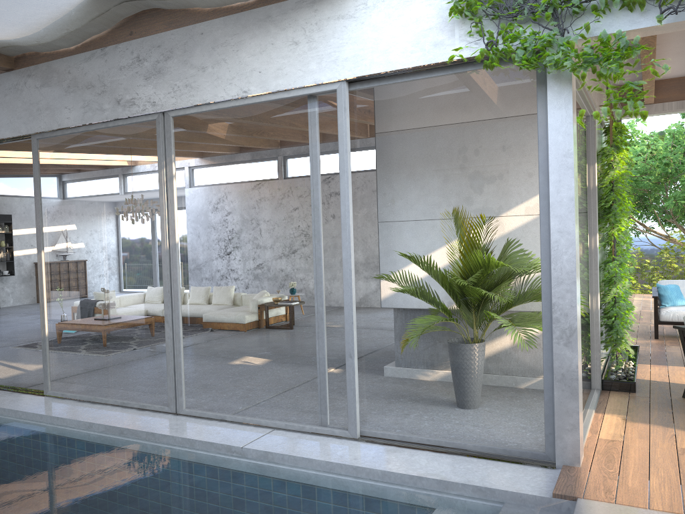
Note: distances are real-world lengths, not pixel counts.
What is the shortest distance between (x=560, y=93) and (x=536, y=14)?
0.51m

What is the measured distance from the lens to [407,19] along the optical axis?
421cm

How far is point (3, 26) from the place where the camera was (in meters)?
5.17

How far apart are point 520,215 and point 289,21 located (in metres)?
2.35

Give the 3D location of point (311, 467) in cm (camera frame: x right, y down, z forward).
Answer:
(-22, 149, 419)

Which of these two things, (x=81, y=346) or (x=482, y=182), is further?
(x=81, y=346)

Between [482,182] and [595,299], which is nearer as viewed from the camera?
[482,182]

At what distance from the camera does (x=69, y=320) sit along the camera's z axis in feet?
19.8

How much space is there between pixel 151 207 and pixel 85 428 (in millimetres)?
2056

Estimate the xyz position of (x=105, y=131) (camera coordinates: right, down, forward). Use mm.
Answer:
(-2265, -1198, 5667)

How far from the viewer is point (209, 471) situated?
13.7ft

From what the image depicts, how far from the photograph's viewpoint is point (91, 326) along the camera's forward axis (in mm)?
5876

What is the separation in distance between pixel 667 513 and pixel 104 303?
490cm

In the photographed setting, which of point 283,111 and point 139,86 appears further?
point 139,86

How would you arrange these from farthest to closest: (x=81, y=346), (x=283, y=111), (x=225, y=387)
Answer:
(x=81, y=346)
(x=225, y=387)
(x=283, y=111)

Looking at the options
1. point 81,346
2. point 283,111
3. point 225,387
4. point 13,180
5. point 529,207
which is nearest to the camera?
point 529,207

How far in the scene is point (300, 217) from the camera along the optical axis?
470cm

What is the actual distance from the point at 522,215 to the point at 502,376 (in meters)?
1.12

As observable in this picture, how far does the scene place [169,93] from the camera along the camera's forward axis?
5.25m

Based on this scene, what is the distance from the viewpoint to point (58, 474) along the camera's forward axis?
4.21 meters

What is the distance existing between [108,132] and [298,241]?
235 centimetres

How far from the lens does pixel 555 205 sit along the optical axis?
12.5 feet

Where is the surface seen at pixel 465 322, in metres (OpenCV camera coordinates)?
(0.87, 0.47, 4.21)
